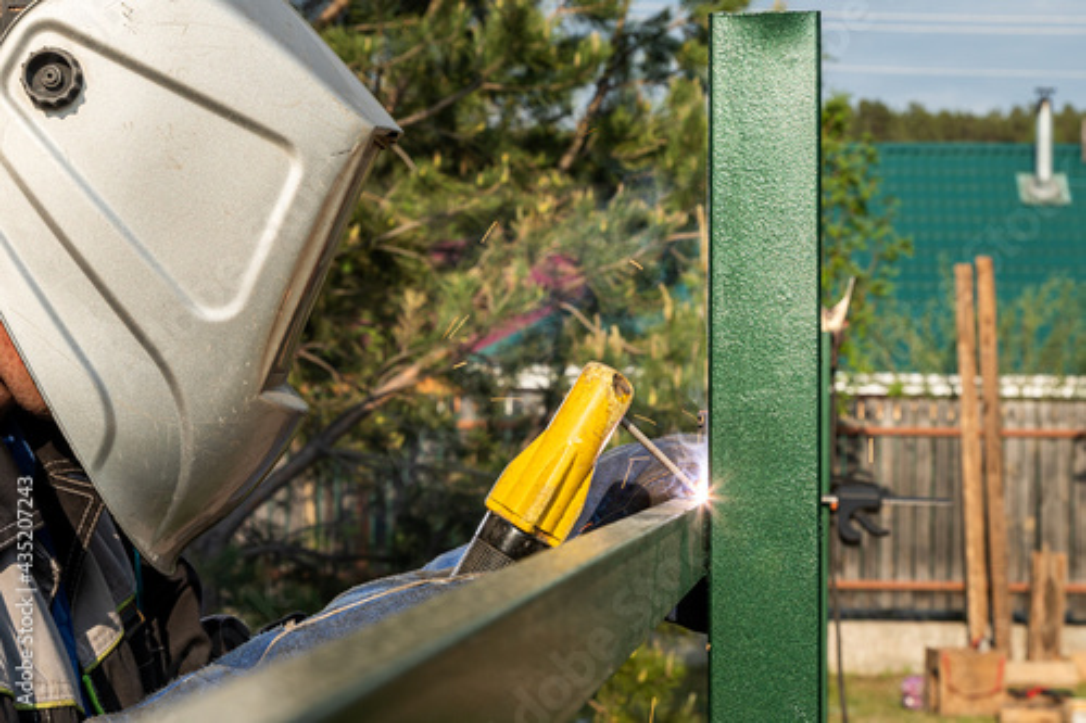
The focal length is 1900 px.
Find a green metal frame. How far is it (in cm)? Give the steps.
Pixel: (489, 639)
Edges: (142, 717), (702, 565)
Size in the image = √((702 − 142)² + (717 − 565)²) = 580 px
Real size ≈ 30.1 cm
Distance = focal length × real size / size in the image = 1900 × 30.1 / 580 = 98.6 cm
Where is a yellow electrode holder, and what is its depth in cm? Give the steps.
Pixel: (563, 459)
Edges: (520, 528), (615, 372)
Size in the image = √((615 − 520)² + (528 − 372)²) = 183 px
Real size ≈ 11.9 cm
Distance = focal length × real size / size in the image = 1900 × 11.9 / 183 = 123.6 cm
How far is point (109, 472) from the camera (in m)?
1.28
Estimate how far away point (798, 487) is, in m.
1.16
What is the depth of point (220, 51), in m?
1.28
